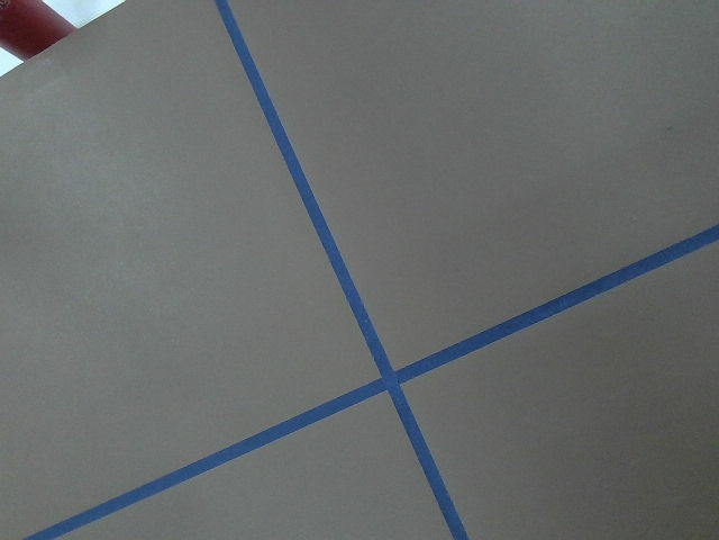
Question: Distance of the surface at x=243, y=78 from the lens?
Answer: Roughly 44 cm.

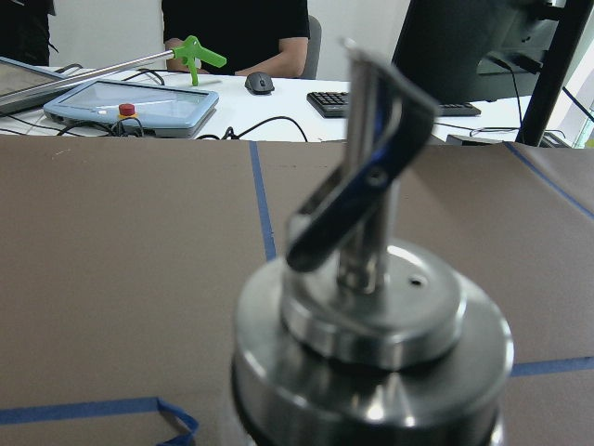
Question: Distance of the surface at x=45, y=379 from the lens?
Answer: Roughly 27 cm.

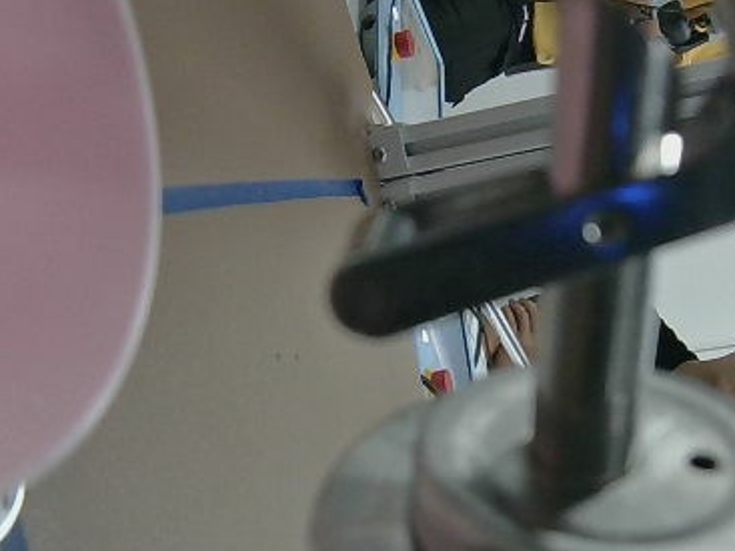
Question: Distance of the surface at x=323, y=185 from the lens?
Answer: Roughly 52 cm.

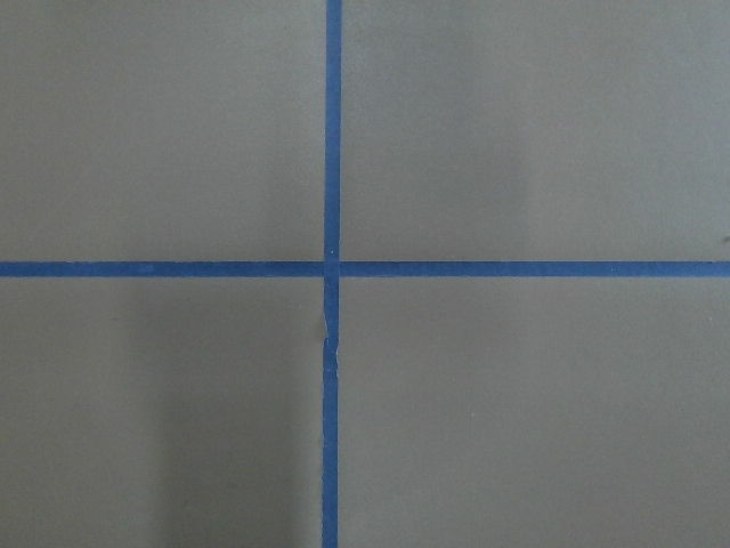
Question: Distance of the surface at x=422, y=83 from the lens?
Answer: Roughly 35 cm.

